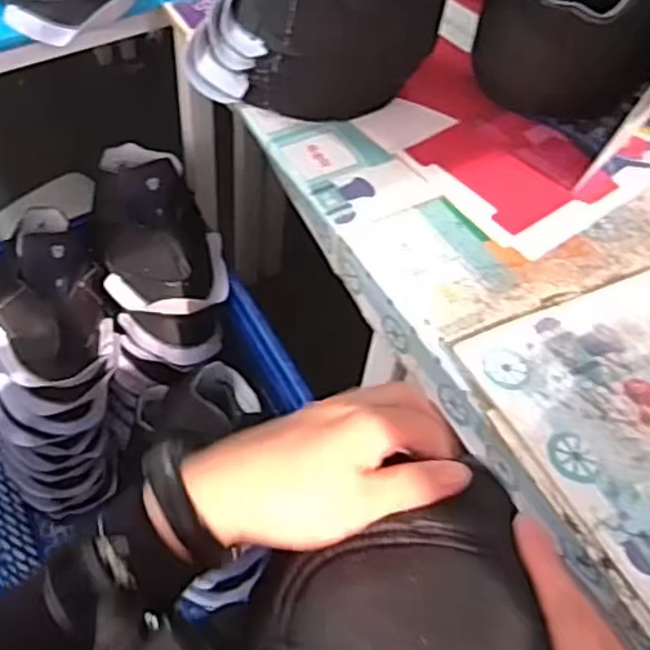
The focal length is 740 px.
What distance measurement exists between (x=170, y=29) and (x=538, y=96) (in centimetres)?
50.7

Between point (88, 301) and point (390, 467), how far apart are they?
83.0 cm

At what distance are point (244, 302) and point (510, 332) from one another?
0.564 metres

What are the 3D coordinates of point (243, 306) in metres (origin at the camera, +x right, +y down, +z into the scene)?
(-0.137, -0.033, 1.168)

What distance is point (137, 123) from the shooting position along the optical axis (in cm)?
217.4

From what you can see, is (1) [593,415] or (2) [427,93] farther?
(2) [427,93]

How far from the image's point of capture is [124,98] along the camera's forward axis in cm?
213.4

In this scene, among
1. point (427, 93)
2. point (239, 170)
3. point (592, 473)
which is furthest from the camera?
point (239, 170)

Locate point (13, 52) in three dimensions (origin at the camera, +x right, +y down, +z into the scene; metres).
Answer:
(-0.423, -0.372, 0.916)

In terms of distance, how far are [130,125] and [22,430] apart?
1288mm

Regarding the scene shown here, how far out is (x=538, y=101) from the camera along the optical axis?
0.875m

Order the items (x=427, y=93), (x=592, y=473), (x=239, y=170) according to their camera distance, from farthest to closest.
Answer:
1. (x=239, y=170)
2. (x=427, y=93)
3. (x=592, y=473)

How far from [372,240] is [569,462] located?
0.868 ft

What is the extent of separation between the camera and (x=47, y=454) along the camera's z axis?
48.93 inches

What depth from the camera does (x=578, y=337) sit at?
2.263ft

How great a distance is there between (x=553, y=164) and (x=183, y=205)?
0.542 meters

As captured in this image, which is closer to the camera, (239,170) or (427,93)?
(427,93)

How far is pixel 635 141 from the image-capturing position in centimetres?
86.6

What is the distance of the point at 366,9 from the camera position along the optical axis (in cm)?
73.1

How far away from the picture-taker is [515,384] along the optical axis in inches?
25.75

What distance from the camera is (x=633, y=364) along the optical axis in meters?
0.685

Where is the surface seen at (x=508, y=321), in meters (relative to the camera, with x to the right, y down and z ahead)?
(0.153, -0.007, 0.699)
